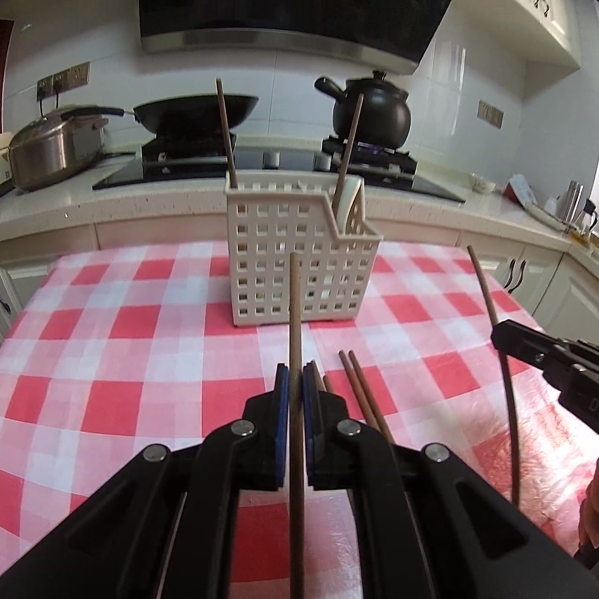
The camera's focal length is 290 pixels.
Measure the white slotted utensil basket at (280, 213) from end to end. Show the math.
Physical span ≈ 14.1 cm
Edges: (228, 249), (380, 241)
Span in the image = √((380 - 228)² + (249 - 241)²) = 152 px
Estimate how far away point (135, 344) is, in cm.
26.2
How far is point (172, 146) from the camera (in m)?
0.52
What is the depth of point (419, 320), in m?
0.34
